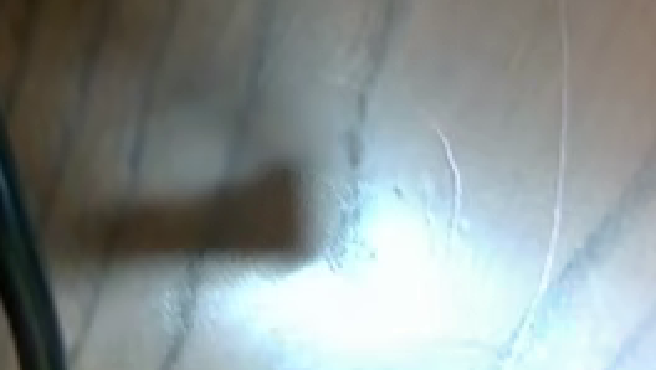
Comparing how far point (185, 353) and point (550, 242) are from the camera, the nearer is point (185, 353).
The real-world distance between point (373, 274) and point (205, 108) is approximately 3.9 centimetres.
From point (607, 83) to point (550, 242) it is 2.6 centimetres.
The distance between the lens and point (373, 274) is 12.7 centimetres.
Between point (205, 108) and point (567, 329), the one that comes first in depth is point (205, 108).
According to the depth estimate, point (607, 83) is 13.5 centimetres from the camera.
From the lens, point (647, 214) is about 14.8 centimetres away.
